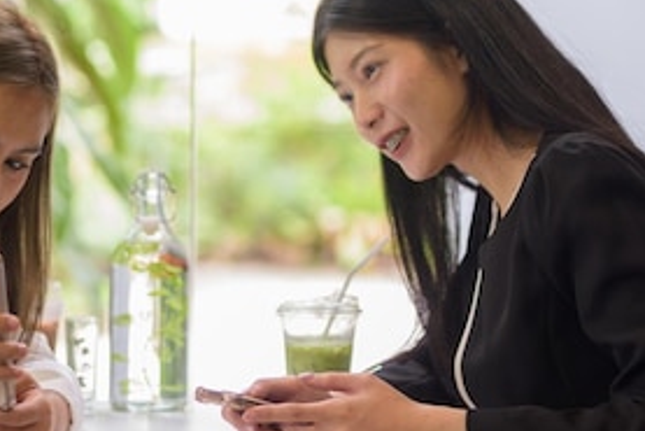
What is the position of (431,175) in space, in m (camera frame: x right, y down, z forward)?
(0.13, -0.05, 1.95)

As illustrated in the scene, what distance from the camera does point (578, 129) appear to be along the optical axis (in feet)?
5.85

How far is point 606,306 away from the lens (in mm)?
1599

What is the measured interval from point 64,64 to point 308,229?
815 mm

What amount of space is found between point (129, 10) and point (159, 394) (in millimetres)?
1789

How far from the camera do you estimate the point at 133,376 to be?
7.21 ft

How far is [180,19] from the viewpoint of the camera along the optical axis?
2.95 metres

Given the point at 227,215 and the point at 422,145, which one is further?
the point at 227,215

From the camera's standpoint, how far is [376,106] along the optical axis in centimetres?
188

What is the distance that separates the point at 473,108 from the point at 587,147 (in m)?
0.23

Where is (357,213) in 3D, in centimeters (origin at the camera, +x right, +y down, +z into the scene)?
(9, -1, 395)

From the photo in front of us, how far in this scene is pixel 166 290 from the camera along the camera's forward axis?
2.22 m

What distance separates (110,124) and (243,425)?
220cm

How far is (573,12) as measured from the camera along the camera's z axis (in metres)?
3.01

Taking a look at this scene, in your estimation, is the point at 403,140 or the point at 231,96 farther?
the point at 231,96

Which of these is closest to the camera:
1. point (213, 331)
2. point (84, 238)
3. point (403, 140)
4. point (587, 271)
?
point (587, 271)

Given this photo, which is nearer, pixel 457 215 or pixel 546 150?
pixel 546 150

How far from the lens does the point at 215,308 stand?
125 inches

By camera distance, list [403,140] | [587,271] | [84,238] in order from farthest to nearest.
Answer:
[84,238] → [403,140] → [587,271]

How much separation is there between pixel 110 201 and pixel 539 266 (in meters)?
2.31

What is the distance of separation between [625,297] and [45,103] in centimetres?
70

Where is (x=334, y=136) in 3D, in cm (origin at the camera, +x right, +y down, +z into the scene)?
(3, -19, 383)

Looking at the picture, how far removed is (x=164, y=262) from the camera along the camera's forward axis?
2205 millimetres
